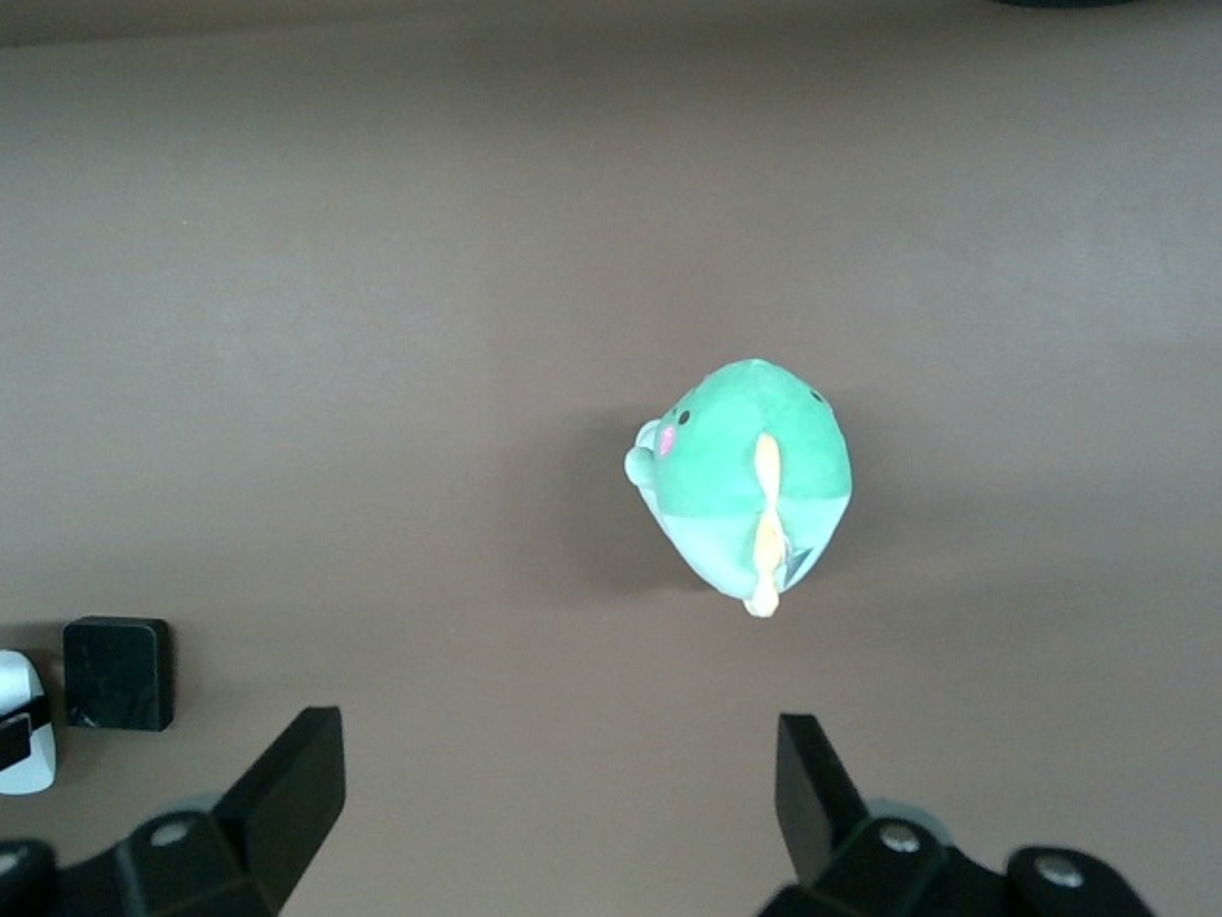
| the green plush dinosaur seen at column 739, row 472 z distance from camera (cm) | 36.4 |
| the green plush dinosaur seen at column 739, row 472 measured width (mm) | 109 |
